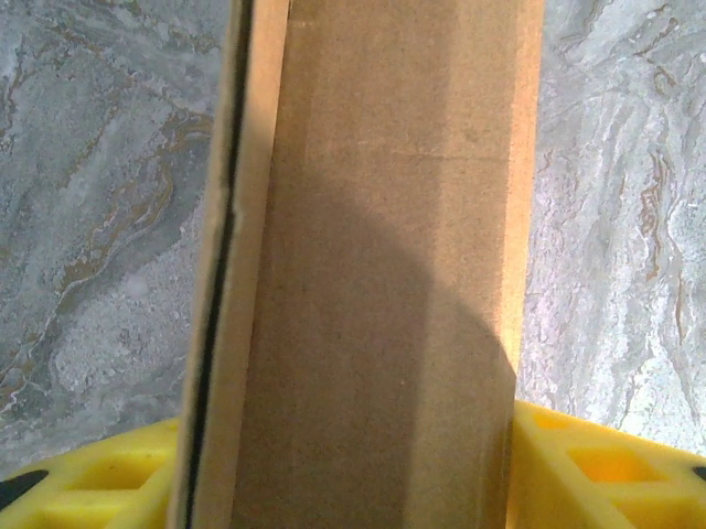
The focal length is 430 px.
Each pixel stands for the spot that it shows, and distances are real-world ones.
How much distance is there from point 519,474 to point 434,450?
1.7 centimetres

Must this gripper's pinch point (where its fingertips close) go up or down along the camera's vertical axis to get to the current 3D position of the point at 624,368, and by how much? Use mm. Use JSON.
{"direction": "down", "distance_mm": 24}

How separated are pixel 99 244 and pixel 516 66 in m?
0.231

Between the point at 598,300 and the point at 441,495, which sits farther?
the point at 598,300

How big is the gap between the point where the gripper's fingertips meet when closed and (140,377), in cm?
18.5

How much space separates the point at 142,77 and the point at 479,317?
0.248m

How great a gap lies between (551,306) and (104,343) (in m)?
0.248

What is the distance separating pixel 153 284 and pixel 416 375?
20.0 centimetres

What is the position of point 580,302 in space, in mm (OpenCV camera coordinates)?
(127, 21, 246)

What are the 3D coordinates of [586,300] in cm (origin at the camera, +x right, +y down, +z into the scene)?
(13.0, 2.0, 24.6)

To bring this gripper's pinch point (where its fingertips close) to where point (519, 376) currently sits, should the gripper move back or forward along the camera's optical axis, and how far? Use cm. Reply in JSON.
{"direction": "forward", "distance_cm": 14.9}

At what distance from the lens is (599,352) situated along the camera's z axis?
0.801ft

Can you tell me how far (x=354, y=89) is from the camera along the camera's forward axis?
0.085 meters

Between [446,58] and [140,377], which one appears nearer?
[446,58]

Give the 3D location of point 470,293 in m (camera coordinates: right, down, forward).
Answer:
(0.021, 0.005, 0.080)

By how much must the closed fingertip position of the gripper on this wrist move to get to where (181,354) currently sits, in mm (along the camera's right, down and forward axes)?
(-97, 13, 141)

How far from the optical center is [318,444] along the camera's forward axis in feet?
0.250

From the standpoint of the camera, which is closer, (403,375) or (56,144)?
(403,375)

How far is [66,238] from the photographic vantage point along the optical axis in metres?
0.235

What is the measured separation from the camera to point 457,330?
0.261ft

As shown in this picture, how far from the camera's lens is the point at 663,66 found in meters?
0.259

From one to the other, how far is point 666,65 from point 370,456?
303 mm

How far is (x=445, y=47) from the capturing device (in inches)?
3.39

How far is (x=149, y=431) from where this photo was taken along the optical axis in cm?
7.8

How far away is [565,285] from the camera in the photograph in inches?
9.69
